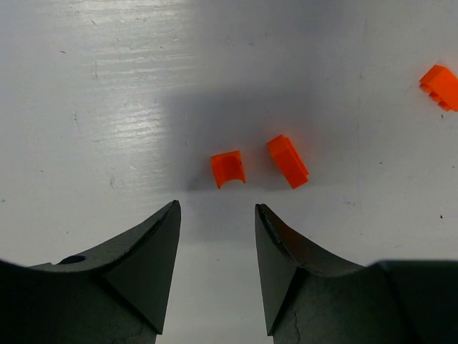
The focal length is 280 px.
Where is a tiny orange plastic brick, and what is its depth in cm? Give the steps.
Position in the image: (226, 164)
Edge pixels: (213, 172), (242, 166)
Span in pixels = sqrt((242 - 213)^2 + (172 - 166)^2) = 30 px
Actual span ≈ 1.6 cm
Distance = focal length * actual span / span in pixels = 280 * 1.6 / 30 = 14.9 cm
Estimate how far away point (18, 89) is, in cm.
13.4
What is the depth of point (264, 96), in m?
0.14
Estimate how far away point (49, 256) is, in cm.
19.2
